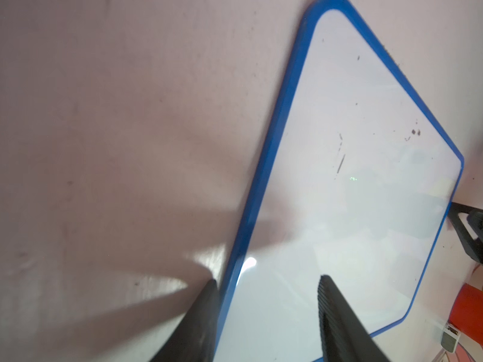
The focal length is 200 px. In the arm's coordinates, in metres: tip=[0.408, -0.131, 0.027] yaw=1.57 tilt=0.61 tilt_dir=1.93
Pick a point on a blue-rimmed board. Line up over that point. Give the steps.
Blue-rimmed board: pixel (357, 176)
Going straight down, the gripper lands at: (245, 273)
Gap right in the image ≈ 0.086 m
Gap up in the image ≈ 0.037 m
Image right, in the arm's axes = (cos(yaw), sin(yaw)) = (cos(1.57), sin(1.57)) = (0.001, 1.000)
Image up, in the arm's axes = (-sin(yaw), cos(yaw)) = (-1.000, 0.001)
Move = gap right * image right + gap up * image up = 0.086 * (0.001, 1.000) + 0.037 * (-1.000, 0.001) = (-0.037, 0.086) m
New position = tip + move = (0.408, -0.131) + (-0.037, 0.086) = (0.371, -0.045) m
Distance to move = sqrt((-0.037)^2 + 0.086^2) = 0.094 m
Lined up to begin with (within 0.02 m)? 0.094 >= 0.02, so no
